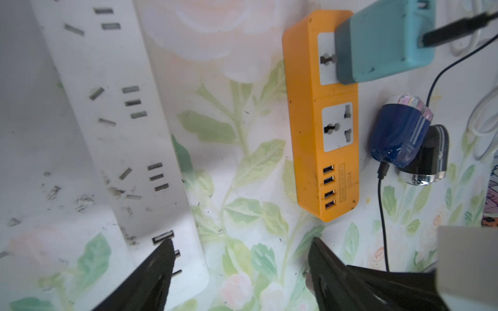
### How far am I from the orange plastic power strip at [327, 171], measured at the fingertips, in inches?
Around 3.9 in.

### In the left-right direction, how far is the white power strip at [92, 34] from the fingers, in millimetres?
Left by 73 mm.

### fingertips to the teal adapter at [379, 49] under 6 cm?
No.

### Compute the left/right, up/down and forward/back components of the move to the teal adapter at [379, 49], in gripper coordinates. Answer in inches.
Right by 3.3 in; up by 3.6 in; forward by 2.3 in.

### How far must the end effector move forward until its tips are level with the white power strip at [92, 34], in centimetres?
Around 3.6 cm.

